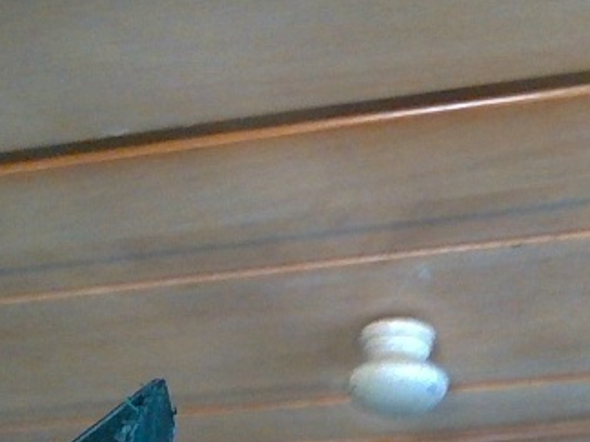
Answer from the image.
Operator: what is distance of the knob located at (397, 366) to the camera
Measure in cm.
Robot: 17.0 centimeters
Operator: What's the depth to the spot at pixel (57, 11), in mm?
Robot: 108 millimeters
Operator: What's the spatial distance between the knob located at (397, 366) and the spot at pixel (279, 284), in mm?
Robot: 35 millimeters
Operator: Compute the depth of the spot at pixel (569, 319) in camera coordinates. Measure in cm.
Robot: 16.6 centimeters
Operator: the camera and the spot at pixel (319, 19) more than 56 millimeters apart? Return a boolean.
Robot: true
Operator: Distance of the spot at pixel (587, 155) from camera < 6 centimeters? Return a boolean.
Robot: false
